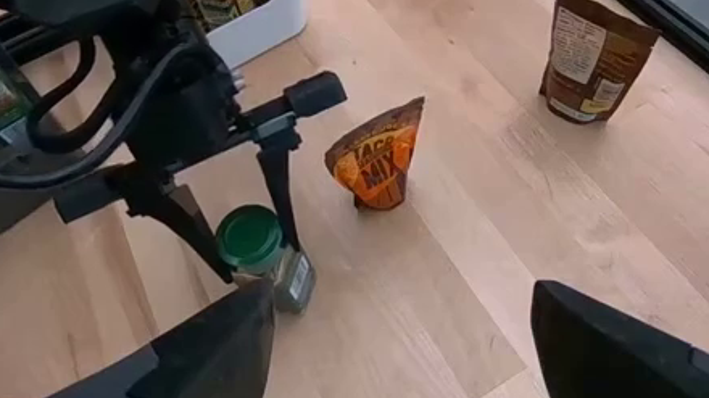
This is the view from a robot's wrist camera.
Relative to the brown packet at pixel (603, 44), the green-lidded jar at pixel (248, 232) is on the left in the image.
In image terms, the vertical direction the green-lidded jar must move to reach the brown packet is up.
